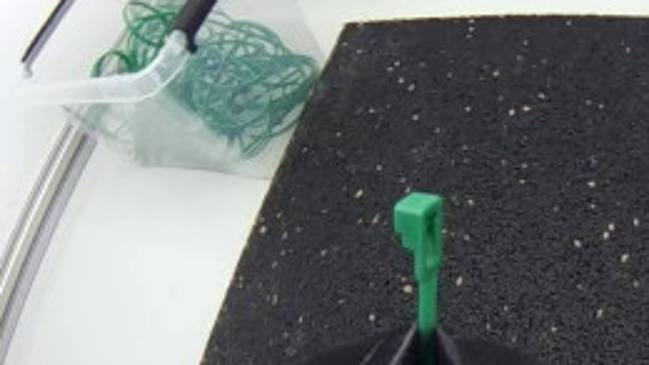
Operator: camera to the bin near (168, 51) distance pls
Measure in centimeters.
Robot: Looks like 36.9 cm.
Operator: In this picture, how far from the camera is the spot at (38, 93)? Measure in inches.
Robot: Roughly 18.6 in.
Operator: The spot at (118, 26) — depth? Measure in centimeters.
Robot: I'd estimate 62.1 cm.
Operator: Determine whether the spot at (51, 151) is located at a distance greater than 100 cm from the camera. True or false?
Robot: False
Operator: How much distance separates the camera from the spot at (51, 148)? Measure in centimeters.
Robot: 70.1 cm.
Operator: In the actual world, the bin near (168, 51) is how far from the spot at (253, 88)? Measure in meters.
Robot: That's roughly 0.115 m.
